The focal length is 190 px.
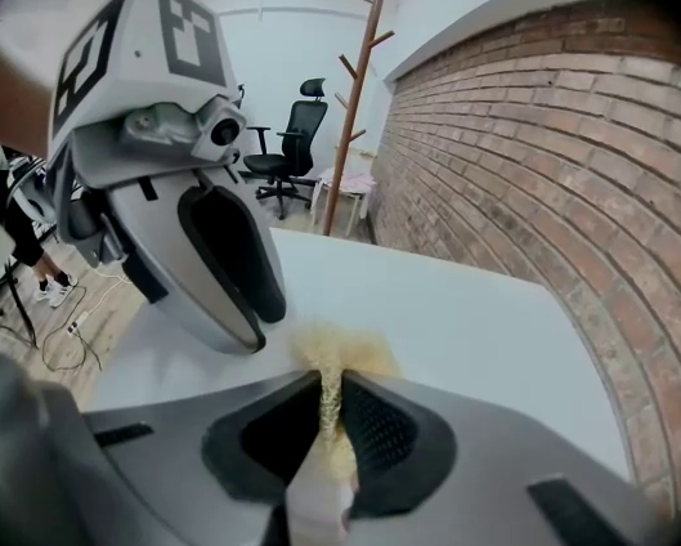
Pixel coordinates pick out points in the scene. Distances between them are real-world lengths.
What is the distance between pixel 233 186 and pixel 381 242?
4.608ft

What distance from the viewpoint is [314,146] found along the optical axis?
2.00 metres

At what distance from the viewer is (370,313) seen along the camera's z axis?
0.17m

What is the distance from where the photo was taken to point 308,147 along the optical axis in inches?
60.29

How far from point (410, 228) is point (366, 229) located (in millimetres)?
905

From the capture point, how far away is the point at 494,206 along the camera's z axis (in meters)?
0.46

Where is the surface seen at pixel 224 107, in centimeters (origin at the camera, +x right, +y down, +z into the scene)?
(-5.9, -8.7, 7.3)

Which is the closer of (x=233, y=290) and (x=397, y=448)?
(x=397, y=448)

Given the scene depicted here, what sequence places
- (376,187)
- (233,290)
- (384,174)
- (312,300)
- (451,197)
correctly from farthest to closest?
1. (376,187)
2. (384,174)
3. (451,197)
4. (312,300)
5. (233,290)

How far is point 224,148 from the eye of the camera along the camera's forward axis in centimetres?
9.6

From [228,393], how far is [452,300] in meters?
0.22

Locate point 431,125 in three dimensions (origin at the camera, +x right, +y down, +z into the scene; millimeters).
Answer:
(496, -787, 844)

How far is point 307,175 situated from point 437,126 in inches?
68.34

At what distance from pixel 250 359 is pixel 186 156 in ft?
0.42

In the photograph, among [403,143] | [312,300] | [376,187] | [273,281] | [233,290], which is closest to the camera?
[233,290]

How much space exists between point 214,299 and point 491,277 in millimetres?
343

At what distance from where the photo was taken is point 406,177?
44.95 inches

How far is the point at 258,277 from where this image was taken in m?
0.12

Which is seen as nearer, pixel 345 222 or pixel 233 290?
pixel 233 290

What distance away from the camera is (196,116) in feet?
0.23

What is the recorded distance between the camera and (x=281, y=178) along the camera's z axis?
5.544 ft

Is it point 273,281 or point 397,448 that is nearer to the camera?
point 397,448

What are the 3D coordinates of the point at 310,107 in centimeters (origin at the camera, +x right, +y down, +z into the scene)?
(-25.3, -150.8, 143.8)
